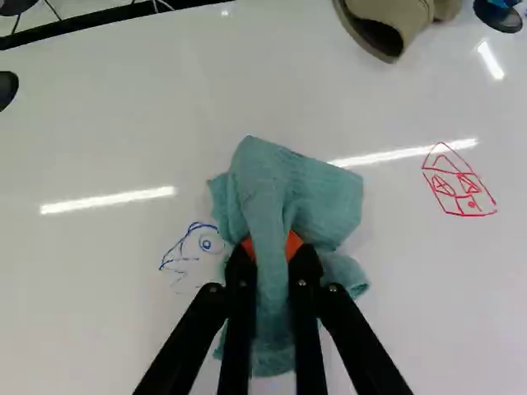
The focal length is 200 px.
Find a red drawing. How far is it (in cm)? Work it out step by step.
Location: (462, 195)
Opposite edges: (431, 150), (476, 216)
Span in the image = √((476 − 431)² + (216 − 150)²) = 80 px
True span ≈ 9.2 cm
Distance = focal length × true span / span in the image = 200 × 9.2 / 80 = 23.0 cm
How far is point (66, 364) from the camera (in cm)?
18.2
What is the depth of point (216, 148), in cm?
24.5
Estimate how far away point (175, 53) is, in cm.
28.4
